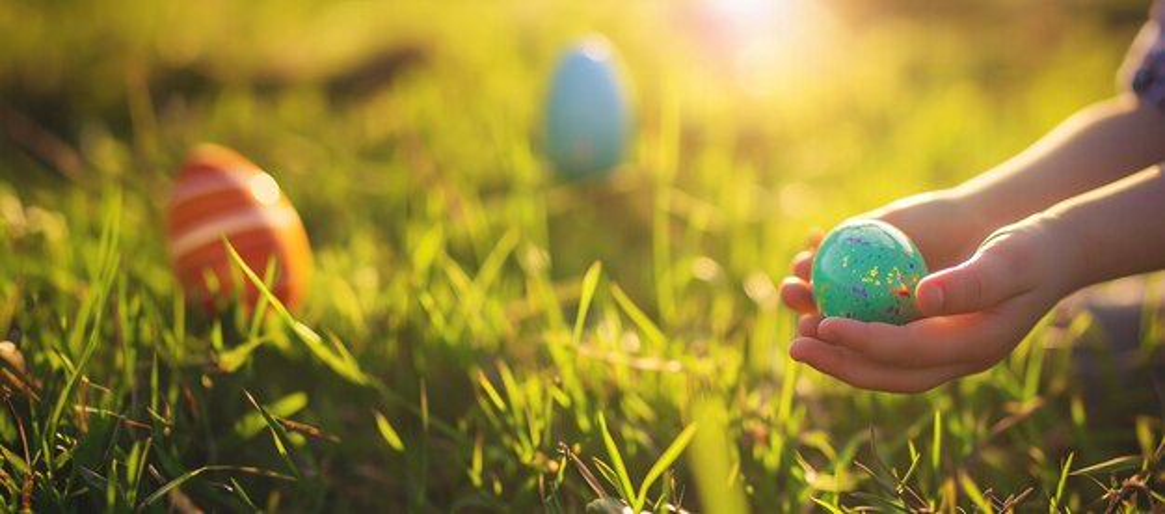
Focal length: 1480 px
The orange striped egg near (241, 222) is roughly 4.5 cm across.
From the camera's viewpoint, the farther of the orange striped egg near (241, 222) and the blue easter egg near (587, 112) is the blue easter egg.
The physical width of the blue easter egg near (587, 112) comes out to 3.7 cm.
distance from the blue easter egg near (587, 112) to the orange striped egg near (241, 222) is roughly 19.1 cm
